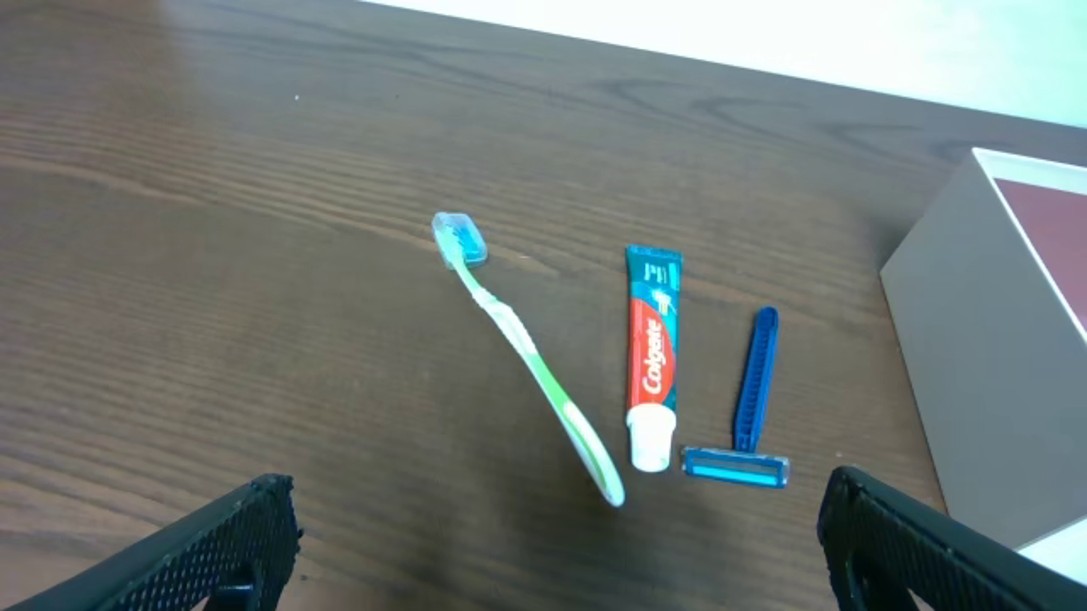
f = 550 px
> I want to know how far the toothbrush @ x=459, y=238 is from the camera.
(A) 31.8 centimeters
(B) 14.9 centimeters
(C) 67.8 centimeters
A
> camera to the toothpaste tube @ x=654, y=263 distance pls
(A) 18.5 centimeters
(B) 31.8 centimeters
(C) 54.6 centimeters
B
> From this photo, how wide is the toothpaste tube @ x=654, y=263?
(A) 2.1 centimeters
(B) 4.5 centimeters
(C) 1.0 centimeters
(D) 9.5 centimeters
A
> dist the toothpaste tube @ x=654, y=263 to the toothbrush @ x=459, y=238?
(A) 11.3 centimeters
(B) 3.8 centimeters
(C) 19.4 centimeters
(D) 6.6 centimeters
A
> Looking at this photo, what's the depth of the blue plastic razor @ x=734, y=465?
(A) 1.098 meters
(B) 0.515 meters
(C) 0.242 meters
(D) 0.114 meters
C
